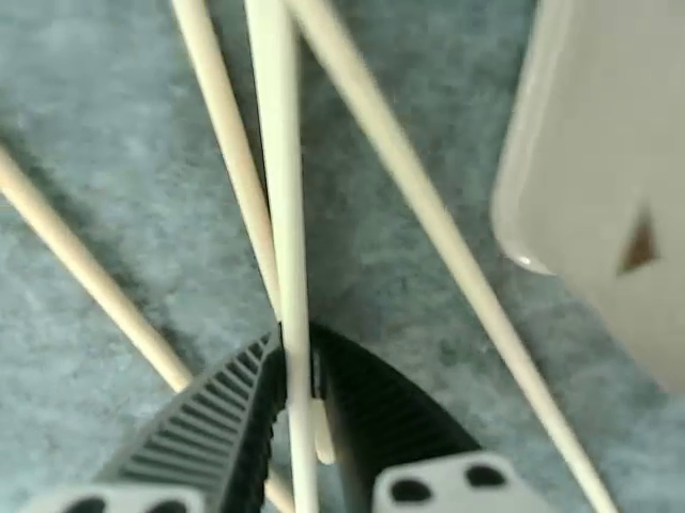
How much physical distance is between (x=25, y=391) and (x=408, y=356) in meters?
0.101

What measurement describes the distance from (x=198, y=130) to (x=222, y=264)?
0.031 meters

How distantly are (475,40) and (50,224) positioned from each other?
3.88 inches

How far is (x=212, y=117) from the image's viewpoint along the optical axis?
100 millimetres

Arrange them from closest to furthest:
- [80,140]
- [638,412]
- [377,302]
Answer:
[80,140], [377,302], [638,412]

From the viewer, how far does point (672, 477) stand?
0.513ft

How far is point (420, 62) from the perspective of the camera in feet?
0.326

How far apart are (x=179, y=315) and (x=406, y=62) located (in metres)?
0.079

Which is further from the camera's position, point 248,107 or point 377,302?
point 377,302

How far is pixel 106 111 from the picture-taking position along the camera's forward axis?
0.099 meters

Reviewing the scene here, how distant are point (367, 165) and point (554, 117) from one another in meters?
0.041

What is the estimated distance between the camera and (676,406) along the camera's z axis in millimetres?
143

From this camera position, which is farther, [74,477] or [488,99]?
[74,477]

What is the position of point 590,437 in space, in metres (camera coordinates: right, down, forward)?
(0.075, 0.054, 0.146)

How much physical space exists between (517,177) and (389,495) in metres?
0.074

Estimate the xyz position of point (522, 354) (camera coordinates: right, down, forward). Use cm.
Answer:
(4.9, 2.6, 13.0)

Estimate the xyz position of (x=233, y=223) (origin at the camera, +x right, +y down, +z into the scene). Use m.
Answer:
(-0.024, -0.008, 0.111)

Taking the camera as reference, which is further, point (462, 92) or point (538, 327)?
point (538, 327)

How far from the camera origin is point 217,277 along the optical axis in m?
0.116

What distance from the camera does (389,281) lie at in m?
0.119

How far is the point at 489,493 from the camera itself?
0.072 meters

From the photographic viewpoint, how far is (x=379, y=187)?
109 mm

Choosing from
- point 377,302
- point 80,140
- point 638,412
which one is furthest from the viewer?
point 638,412
